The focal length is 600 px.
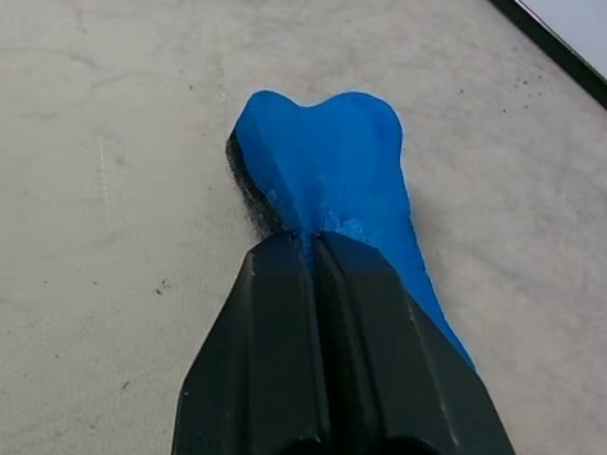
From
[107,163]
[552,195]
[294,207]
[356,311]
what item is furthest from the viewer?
[552,195]

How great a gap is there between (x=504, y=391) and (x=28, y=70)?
137 mm

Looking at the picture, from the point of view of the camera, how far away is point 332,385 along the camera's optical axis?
73 millimetres

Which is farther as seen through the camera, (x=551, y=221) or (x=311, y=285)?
(x=551, y=221)

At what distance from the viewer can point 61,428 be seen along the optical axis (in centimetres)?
10.4

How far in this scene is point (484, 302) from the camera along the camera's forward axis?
138 millimetres

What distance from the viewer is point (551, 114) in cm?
18.0

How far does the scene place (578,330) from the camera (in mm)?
139

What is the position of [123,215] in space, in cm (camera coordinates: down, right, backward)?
(-0.3, -4.0, -13.0)

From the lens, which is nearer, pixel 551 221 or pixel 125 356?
pixel 125 356

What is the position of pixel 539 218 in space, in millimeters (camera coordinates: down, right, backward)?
(-3, 58, -155)

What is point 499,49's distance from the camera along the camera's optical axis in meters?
0.19

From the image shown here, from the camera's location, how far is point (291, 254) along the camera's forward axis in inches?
3.37

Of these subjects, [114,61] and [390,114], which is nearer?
[390,114]

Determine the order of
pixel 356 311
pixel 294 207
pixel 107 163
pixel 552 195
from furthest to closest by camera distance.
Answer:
pixel 552 195
pixel 107 163
pixel 294 207
pixel 356 311

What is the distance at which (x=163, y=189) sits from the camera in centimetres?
13.7

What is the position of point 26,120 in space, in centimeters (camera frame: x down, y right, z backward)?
(-2.6, -6.8, -14.0)

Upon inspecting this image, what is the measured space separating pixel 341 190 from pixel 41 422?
0.07m

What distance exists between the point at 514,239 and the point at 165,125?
9.0 cm

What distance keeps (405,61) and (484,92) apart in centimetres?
2.5

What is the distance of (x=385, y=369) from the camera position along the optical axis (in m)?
0.07

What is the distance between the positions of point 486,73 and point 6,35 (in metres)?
0.14

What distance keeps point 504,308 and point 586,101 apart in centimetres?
8.4
